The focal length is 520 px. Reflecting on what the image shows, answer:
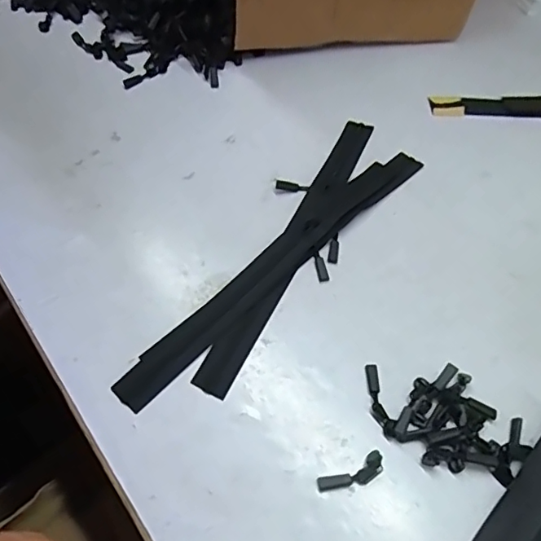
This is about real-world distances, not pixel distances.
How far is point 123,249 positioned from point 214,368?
14.8cm

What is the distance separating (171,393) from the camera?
0.407m

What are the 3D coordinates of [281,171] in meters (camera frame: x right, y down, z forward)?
(0.011, -0.103, 0.537)

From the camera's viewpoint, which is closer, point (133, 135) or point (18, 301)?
point (18, 301)

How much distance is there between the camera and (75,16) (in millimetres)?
670

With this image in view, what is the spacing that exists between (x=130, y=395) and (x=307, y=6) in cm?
46.4

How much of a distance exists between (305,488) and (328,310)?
15.1 cm

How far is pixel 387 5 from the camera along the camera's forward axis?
0.616 m

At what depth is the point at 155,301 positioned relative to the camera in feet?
1.477

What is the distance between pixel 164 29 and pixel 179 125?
14.9 cm

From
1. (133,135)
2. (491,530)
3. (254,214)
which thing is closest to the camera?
(491,530)

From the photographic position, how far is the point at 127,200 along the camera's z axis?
1.665 ft

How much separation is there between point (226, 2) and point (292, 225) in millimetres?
281

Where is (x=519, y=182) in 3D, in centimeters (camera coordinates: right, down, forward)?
(26.4, -9.4, 55.2)

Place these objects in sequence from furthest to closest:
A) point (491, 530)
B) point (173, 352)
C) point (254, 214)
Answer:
point (254, 214) > point (173, 352) > point (491, 530)

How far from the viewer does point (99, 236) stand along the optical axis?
1.586 ft

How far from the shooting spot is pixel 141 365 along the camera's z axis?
0.417 meters

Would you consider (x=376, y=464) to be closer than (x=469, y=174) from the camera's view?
Yes

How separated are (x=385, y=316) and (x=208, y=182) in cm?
22.1

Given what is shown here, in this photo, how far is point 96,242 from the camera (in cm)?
48.0

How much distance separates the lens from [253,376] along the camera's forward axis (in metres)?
0.419

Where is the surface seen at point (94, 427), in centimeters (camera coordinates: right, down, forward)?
(-13.3, 11.8, 38.6)

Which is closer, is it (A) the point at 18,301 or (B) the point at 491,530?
(B) the point at 491,530
